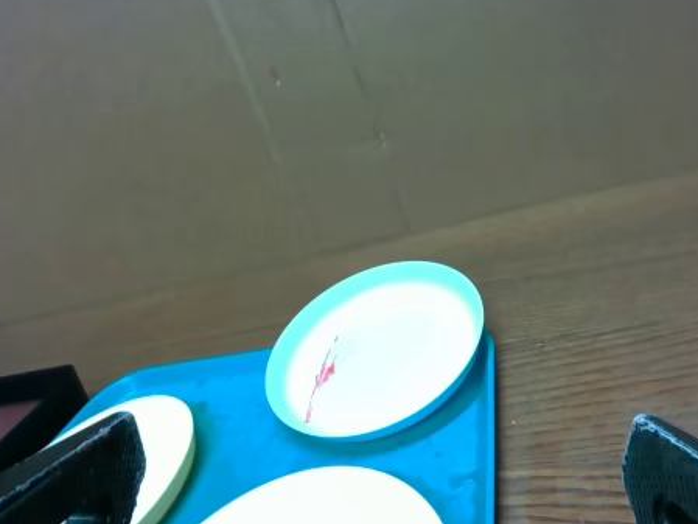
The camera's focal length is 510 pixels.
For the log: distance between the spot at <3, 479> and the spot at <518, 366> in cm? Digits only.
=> 33.9
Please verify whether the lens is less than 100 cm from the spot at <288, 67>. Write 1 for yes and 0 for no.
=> 1
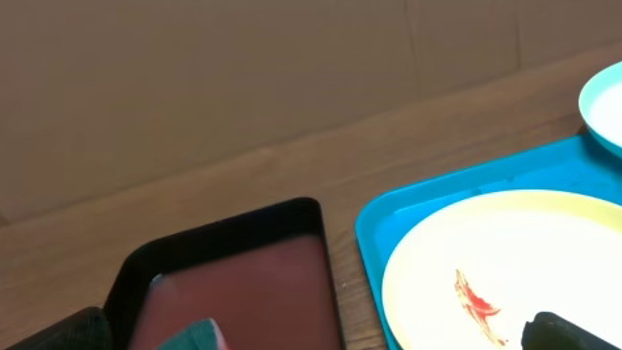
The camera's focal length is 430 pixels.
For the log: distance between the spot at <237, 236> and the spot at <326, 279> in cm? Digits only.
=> 10.3
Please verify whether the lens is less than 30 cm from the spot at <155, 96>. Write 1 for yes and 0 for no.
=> 0
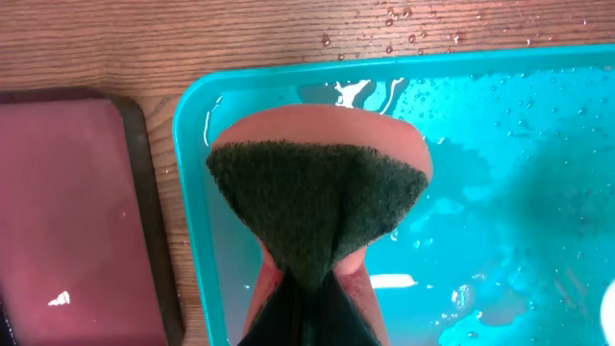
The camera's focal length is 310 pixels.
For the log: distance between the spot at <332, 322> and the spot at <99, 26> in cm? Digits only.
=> 29.2
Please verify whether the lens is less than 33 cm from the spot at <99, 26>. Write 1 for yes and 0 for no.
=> 1
